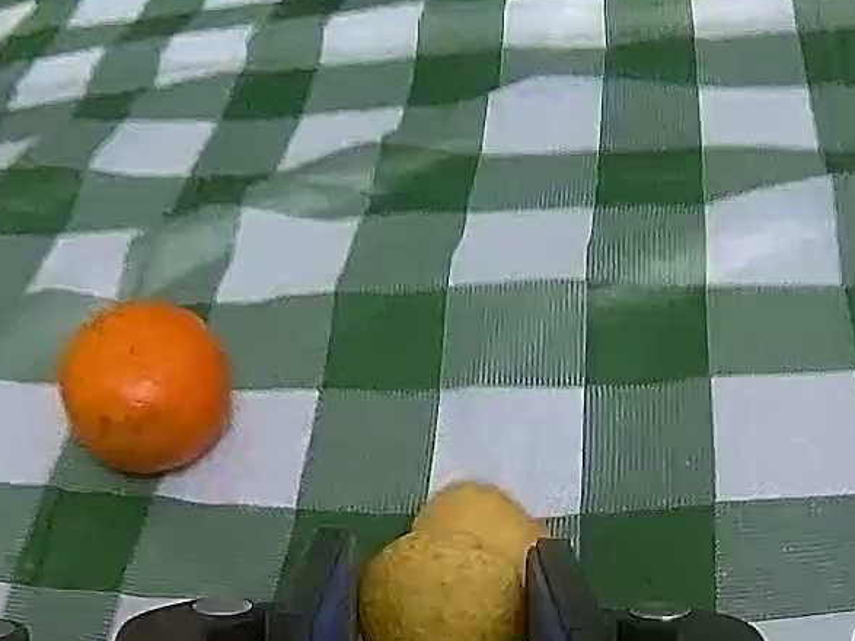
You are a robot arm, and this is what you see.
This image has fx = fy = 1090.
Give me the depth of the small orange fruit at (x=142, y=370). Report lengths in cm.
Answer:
23.3
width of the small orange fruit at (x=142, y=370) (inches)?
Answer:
1.5
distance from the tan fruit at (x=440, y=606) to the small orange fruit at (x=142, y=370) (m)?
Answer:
0.120
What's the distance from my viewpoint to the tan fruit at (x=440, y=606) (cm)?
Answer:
13.5
